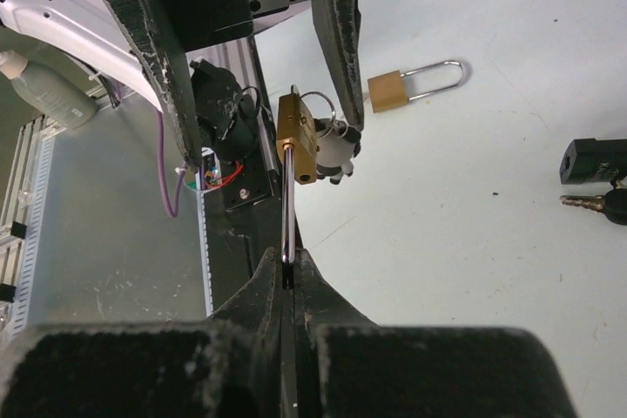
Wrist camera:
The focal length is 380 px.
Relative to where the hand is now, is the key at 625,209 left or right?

Right

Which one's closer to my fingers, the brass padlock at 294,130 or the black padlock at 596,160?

The brass padlock

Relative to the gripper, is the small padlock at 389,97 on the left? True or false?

False

